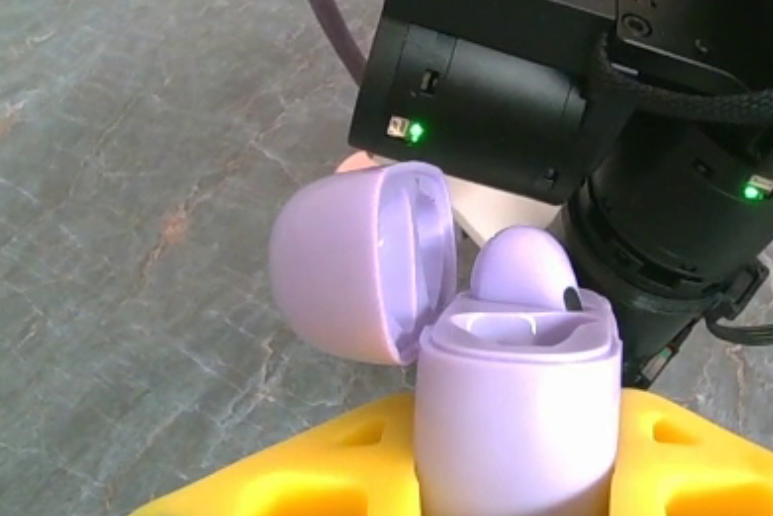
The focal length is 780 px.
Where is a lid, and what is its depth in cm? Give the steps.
Position in the image: (362, 248)
Edge pixels: (362, 171), (362, 360)
Span in the image = 360 - 171 = 189 px
True span: about 1.9 cm
Distance from the camera = focal length * true span / span in the image = 780 * 1.9 / 189 = 7.8 cm
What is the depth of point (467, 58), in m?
0.182
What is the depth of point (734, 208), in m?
0.196
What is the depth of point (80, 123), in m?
0.379
